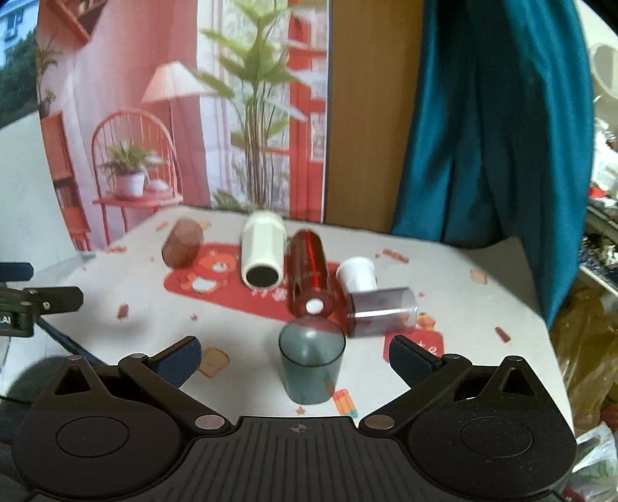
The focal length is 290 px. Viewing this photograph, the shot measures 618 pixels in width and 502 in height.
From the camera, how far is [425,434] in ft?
0.162

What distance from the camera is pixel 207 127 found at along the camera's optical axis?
0.792 metres

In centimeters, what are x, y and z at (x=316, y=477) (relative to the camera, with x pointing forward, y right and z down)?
(4.1, 0.3, 3.7)

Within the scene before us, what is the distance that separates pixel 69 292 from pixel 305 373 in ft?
0.735

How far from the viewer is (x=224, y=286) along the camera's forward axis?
497 mm

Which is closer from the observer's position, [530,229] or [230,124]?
[530,229]

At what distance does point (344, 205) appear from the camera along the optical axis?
32.48 inches

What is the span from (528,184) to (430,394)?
1.600 ft

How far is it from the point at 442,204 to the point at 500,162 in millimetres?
184

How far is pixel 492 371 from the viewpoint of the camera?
0.076 meters

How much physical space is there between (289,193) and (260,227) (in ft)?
1.386

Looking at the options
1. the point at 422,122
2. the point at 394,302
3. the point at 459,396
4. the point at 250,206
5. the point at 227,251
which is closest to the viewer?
the point at 459,396

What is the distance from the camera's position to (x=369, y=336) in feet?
1.299

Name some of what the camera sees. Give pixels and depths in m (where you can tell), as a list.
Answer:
- big white cup (262, 253): 0.460 m
- red bottle (311, 276): 0.433 m
- smoky grey-green clear cup (311, 366)
- clear purple-grey cup (381, 312)
- blue curtain (494, 128): 0.369 m
- brown cup (182, 248): 0.513 m

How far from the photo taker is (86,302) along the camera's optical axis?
0.443 metres

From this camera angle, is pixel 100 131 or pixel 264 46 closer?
pixel 264 46

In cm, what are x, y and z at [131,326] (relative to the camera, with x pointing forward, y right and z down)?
(40.8, -27.3, 9.3)

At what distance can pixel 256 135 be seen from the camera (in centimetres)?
79.8
